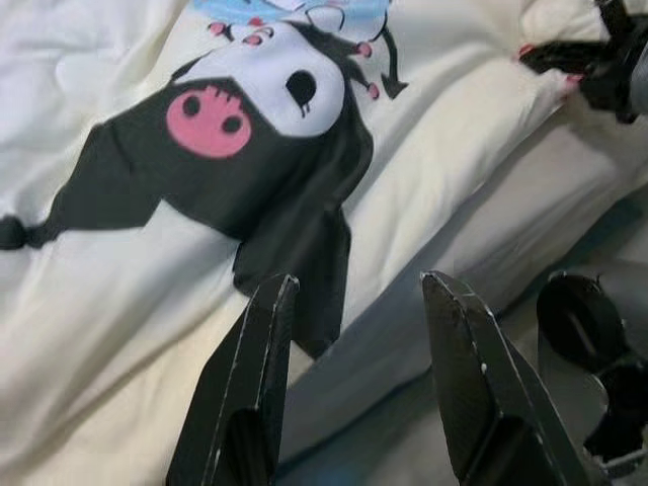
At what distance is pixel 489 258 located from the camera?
11.30 inches

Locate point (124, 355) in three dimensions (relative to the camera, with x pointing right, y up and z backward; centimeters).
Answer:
(-9.8, -5.2, -19.8)

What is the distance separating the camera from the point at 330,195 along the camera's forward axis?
9.36 inches

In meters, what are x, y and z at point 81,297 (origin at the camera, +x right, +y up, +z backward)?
(-0.122, -0.025, -0.204)

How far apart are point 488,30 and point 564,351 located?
0.28 m

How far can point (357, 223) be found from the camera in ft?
0.80

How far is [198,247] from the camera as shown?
0.687ft

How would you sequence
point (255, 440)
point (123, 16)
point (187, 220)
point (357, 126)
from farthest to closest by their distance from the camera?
point (123, 16)
point (357, 126)
point (187, 220)
point (255, 440)

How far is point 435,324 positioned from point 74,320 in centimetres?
18.0

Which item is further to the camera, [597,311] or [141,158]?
[597,311]

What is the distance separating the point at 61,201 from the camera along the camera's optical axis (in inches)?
8.49

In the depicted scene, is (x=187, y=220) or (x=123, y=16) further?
(x=123, y=16)

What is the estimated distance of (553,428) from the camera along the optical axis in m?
0.07

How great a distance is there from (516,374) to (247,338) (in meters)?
0.05

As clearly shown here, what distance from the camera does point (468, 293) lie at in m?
0.09

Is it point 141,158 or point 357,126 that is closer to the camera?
point 141,158

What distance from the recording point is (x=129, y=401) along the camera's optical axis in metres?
0.20

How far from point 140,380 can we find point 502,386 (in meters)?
0.18

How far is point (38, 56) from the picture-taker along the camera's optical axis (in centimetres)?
28.2

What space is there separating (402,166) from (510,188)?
93 mm

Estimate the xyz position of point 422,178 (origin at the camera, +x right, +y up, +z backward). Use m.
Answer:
(0.060, 0.043, -0.262)

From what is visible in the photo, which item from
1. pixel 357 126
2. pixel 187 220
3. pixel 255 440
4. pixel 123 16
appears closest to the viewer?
pixel 255 440

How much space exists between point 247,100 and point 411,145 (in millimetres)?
108
